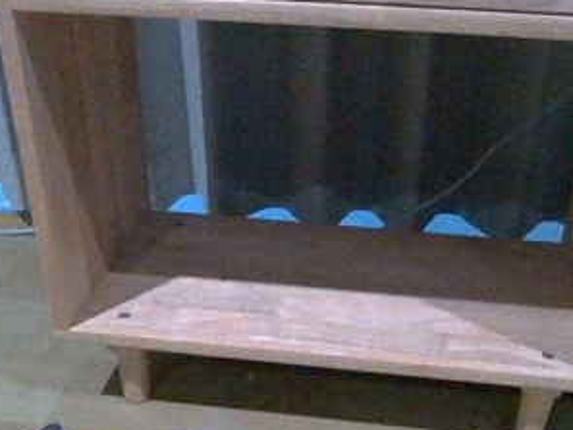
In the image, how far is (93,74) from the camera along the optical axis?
823 mm

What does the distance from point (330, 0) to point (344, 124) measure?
410 millimetres

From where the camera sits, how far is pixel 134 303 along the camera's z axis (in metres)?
0.87

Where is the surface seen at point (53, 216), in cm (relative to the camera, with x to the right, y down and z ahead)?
(-23.2, 0.3, 77.7)

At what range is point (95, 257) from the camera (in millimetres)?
868

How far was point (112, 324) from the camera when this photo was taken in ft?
2.73

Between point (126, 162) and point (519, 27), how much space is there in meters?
0.49

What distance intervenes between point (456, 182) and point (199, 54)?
37.0 cm

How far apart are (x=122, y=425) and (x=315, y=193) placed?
39.5cm

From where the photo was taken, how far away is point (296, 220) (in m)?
1.07

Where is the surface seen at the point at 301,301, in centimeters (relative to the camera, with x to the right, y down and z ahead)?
(1.8, 10.0, 87.6)

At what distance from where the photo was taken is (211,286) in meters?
0.90

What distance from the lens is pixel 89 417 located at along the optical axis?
0.89 meters

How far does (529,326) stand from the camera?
2.708 ft

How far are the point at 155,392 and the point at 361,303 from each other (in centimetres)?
27.1

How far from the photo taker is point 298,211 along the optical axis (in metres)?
1.06

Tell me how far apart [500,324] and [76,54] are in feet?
1.71

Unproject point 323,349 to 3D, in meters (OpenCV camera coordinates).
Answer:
(0.038, 0.141, 0.793)
